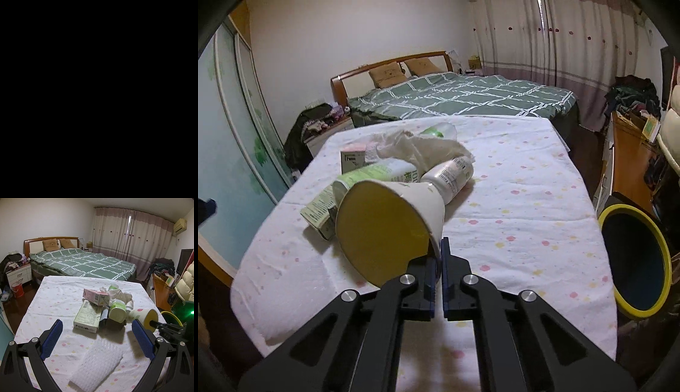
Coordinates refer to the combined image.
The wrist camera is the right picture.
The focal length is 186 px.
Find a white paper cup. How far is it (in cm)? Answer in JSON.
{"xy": [390, 223], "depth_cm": 13.5}
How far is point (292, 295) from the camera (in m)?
0.159
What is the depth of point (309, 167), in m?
0.419
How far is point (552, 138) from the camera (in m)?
0.313
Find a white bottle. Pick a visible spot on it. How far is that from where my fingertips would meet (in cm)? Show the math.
Where the fingertips would meet: pixel (438, 248), depth ≈ 12.9 cm
White bottle: pixel (449, 178), depth ≈ 22.0 cm
Forward = object depth - fingertip depth = 22.0 - 12.9 = 9.1 cm
Right of the fingertips ≈ 1.4 cm
Down from the fingertips ≈ -5.9 cm
Total distance = sqrt(forward^2 + right^2 + down^2) = sqrt(9.1^2 + 1.4^2 + (-5.9)^2) = 10.9 cm
